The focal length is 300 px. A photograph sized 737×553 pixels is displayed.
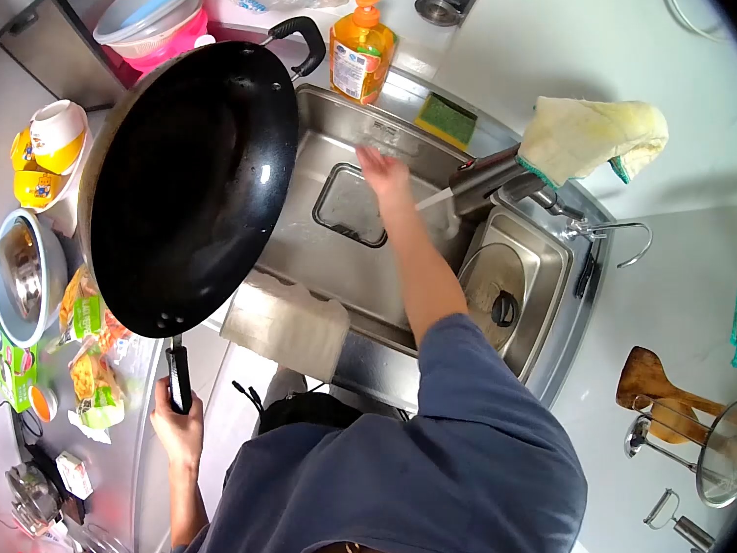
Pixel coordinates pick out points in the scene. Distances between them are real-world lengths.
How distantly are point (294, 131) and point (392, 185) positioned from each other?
17.6 cm

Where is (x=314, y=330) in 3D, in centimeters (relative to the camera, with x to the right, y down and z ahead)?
(-9.6, 9.7, 53.1)

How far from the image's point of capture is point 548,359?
0.606 m

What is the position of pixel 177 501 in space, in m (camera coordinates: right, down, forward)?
(-0.247, 0.308, 0.259)

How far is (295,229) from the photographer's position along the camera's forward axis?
69.6 centimetres

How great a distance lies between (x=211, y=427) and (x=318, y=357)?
1323mm

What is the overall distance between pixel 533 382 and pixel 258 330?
614 mm

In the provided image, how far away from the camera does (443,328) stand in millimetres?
354

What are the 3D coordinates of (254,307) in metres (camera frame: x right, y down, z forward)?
(-0.203, 0.055, 0.510)

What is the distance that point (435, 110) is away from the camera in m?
0.517

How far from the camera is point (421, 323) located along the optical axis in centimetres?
39.0

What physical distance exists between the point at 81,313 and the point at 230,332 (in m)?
0.301

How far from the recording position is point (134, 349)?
476mm

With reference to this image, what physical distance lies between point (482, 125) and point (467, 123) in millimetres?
35

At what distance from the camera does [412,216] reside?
1.448 ft

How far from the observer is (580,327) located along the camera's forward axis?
590 mm

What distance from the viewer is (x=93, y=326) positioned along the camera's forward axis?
0.366m

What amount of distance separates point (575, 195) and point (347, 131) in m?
0.581
